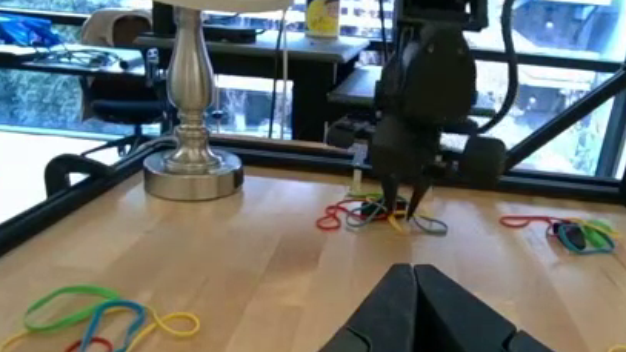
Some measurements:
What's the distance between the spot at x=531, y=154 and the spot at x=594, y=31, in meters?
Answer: About 3.194 m.
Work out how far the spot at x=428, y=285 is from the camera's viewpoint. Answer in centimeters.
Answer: About 9.1 cm.
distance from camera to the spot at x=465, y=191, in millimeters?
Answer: About 734 mm.
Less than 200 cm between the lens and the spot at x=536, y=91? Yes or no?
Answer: No.
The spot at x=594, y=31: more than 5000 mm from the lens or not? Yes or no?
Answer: No.
